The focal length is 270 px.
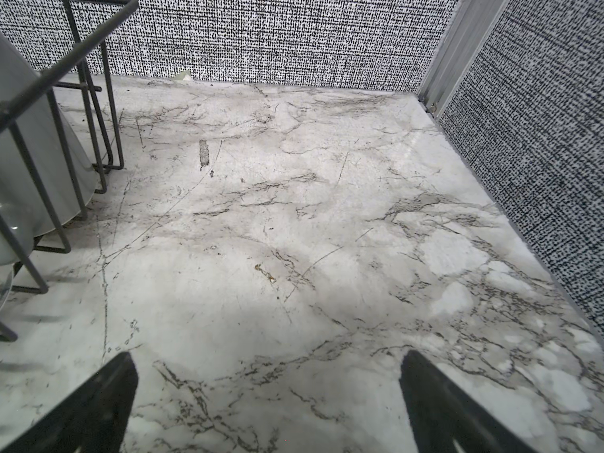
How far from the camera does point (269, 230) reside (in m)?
0.220

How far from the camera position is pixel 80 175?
6.72 inches

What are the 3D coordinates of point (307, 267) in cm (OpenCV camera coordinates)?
(0.3, 2.9, 20.6)

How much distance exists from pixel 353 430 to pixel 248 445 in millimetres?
57

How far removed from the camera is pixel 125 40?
0.333 metres

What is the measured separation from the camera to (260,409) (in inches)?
5.82

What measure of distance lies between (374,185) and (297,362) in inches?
6.94

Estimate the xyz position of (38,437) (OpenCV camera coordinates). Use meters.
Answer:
(-0.059, 0.045, 0.054)

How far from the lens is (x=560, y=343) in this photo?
0.693 ft

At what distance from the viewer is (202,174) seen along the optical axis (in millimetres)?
243

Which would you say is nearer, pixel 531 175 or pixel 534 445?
pixel 534 445

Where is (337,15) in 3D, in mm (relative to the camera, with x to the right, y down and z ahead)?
(46, -270, 363)

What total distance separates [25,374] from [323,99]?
0.378m

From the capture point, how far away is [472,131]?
40.4 centimetres

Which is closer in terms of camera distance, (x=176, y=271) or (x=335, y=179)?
(x=176, y=271)

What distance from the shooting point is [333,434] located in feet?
0.491

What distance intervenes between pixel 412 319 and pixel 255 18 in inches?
15.07

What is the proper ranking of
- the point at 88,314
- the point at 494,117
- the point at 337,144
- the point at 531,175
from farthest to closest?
the point at 494,117
the point at 531,175
the point at 337,144
the point at 88,314

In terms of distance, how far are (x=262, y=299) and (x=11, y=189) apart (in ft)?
0.511

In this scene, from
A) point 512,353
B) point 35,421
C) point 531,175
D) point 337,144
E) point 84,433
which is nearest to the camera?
point 84,433

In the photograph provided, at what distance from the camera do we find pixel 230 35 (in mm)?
354

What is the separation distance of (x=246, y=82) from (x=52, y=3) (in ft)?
0.860

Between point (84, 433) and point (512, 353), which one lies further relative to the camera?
point (512, 353)
